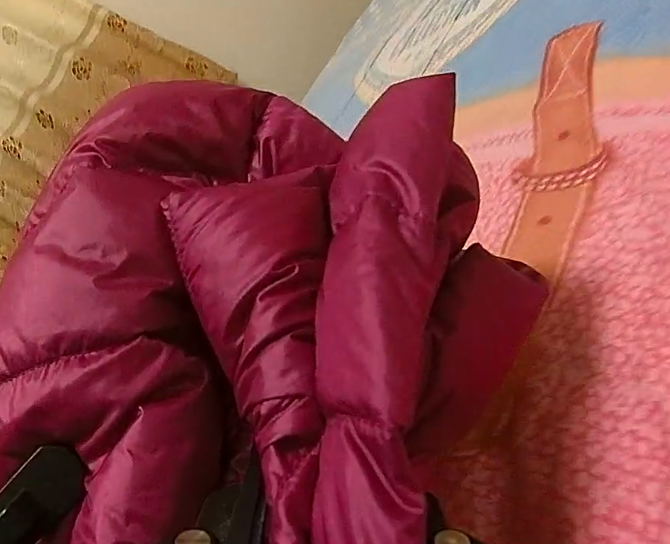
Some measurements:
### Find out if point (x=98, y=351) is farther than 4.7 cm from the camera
yes

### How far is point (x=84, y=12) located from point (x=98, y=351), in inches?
about 69.0 in

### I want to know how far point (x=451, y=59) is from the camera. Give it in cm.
about 36.6 cm

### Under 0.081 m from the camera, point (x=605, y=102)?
no

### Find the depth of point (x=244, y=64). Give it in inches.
about 65.0 in

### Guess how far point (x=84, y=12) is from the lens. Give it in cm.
about 130.0 cm

